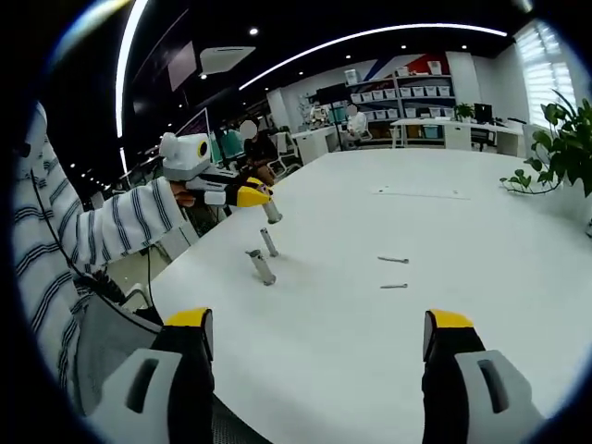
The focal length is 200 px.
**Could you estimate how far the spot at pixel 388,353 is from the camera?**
17.4 cm

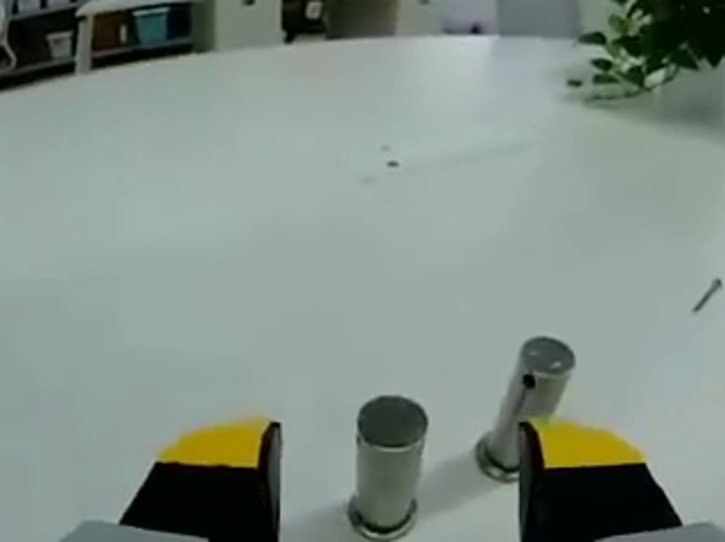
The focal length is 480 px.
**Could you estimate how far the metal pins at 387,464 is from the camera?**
12.9 cm

